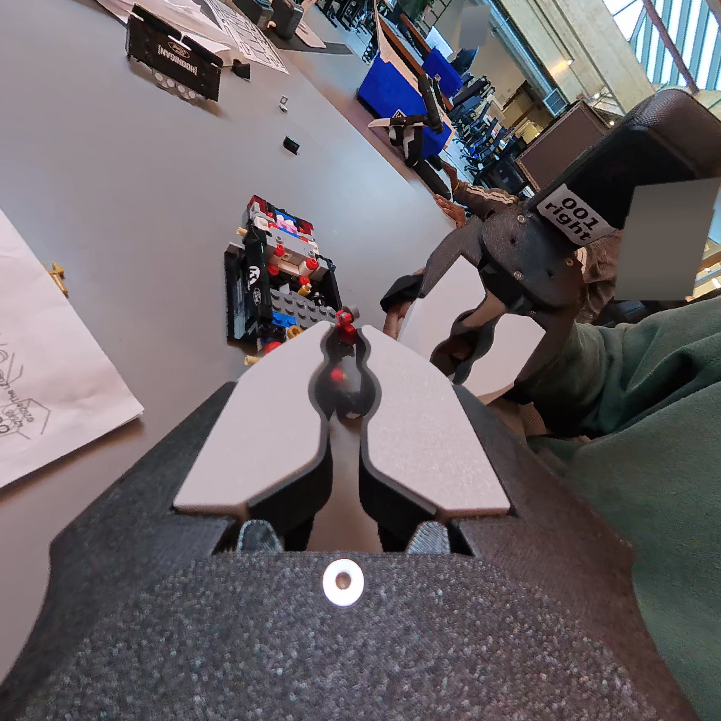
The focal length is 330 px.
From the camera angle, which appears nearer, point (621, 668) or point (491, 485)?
point (621, 668)

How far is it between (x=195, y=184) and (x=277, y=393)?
0.203 meters

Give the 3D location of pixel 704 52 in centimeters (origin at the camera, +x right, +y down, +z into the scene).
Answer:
(447.6, -403.2, 439.8)

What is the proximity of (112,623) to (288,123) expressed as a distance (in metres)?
0.453

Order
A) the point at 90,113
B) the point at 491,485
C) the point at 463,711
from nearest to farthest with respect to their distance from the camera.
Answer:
the point at 463,711, the point at 491,485, the point at 90,113

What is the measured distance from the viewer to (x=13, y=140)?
0.149 metres

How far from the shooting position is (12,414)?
10.2cm

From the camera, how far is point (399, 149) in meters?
0.932

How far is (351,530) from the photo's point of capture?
0.555 ft

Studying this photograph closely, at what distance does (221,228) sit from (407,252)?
0.255 metres

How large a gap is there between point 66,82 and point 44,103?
3.2 centimetres

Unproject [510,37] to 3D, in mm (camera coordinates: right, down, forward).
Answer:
(2182, -4752, 4834)

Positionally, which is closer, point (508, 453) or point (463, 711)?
point (463, 711)

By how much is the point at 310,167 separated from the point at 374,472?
371mm

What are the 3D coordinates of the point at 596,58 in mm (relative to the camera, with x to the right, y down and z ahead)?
(3436, -4436, 4879)

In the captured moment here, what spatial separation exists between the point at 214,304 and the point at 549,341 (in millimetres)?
192

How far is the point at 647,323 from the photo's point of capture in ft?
1.310

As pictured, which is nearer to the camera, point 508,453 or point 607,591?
point 607,591

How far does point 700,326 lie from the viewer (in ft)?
1.141

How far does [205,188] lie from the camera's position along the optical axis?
223 millimetres

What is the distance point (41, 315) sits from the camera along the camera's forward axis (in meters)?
0.115

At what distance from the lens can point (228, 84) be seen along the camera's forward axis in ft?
1.064

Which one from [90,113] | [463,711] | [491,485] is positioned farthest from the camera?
[90,113]
